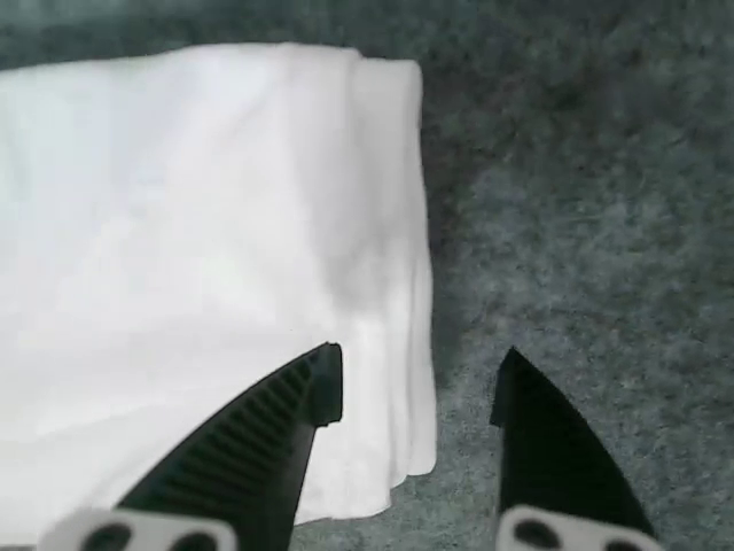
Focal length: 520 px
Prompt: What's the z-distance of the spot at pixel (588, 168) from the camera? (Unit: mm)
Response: 148 millimeters.

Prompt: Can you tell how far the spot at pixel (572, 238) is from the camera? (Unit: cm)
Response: 15.7 centimeters.

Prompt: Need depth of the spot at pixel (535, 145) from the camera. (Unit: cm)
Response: 14.6 centimeters.

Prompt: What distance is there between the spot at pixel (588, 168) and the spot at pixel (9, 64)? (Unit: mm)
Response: 164 millimeters.

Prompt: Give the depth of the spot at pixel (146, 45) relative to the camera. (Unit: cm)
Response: 13.9 centimeters.

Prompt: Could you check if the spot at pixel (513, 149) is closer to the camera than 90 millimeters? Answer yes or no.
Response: No.

